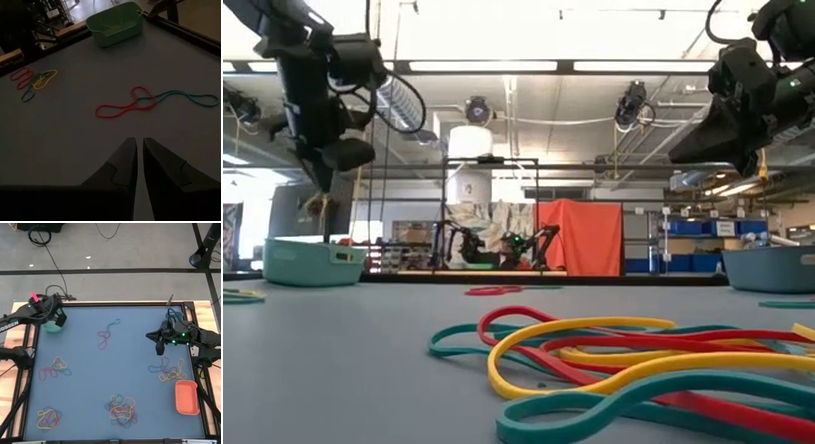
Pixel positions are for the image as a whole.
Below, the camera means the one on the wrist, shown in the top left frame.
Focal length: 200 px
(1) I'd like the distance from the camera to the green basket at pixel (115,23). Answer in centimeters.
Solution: 61
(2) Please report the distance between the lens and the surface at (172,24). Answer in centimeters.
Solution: 53
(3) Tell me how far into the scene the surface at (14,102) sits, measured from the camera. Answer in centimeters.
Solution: 49
